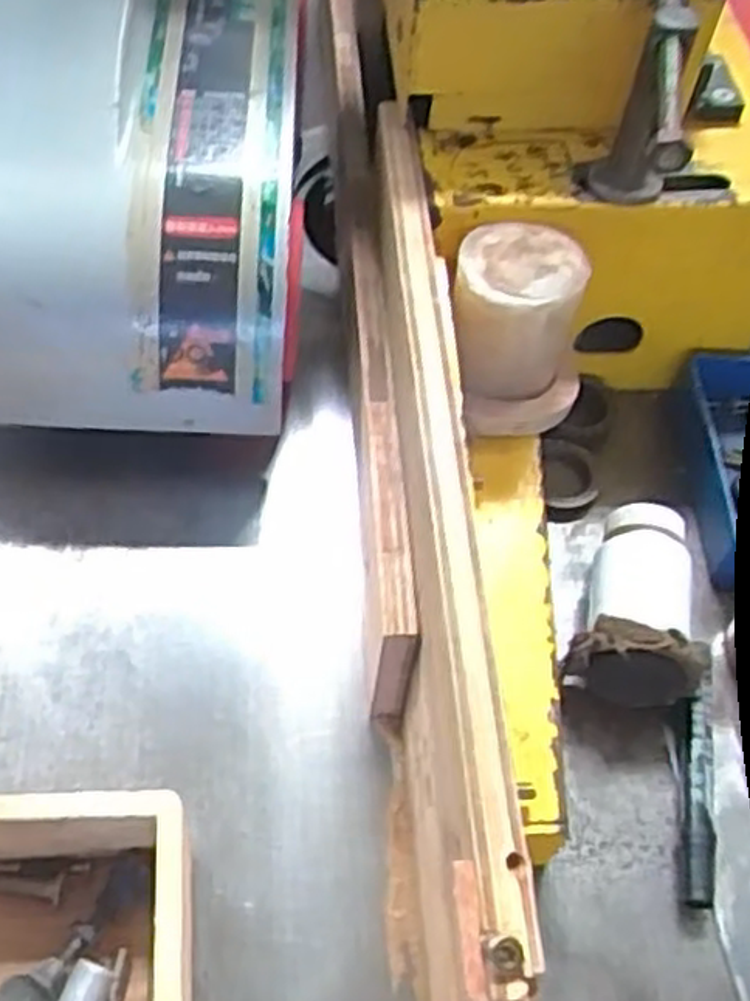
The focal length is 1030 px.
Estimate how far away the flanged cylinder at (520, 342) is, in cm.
53.5
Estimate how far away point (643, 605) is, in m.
0.49
